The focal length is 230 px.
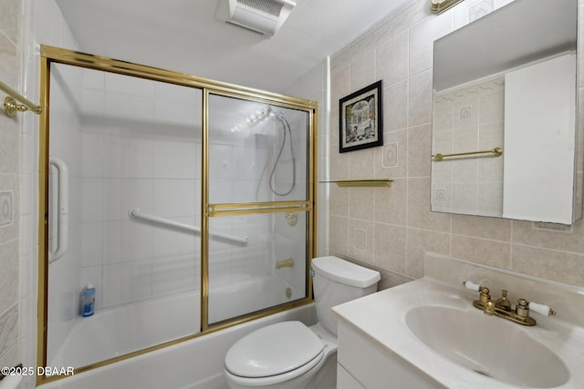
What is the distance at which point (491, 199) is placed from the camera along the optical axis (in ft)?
2.86

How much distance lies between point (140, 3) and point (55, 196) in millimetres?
1050

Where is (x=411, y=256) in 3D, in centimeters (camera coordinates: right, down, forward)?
(60, 31, 118)

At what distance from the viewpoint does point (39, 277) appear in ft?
3.34

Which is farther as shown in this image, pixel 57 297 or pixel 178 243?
pixel 178 243

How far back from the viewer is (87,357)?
1.38 meters

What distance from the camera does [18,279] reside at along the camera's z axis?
88 centimetres

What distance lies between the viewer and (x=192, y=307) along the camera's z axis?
74.5 inches

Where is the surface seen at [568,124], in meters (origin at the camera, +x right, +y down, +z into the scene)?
(0.84, -0.21, 0.71)

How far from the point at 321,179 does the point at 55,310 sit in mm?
1708

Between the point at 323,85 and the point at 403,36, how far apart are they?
2.16 ft

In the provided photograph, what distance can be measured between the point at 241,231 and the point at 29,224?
1.02m

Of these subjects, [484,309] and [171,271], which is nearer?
[484,309]

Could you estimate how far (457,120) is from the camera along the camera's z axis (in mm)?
976

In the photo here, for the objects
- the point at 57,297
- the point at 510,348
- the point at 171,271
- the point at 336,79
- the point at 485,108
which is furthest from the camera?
the point at 171,271

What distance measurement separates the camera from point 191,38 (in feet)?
4.91

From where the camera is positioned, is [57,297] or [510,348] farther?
[57,297]

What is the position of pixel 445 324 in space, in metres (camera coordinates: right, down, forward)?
(0.57, 0.48, 0.86)

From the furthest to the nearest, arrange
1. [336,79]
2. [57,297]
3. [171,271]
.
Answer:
[171,271], [336,79], [57,297]

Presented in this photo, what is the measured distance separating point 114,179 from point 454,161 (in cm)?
223

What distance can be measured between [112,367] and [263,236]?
3.45 ft

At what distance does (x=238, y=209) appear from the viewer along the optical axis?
5.04ft

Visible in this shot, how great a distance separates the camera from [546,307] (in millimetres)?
688
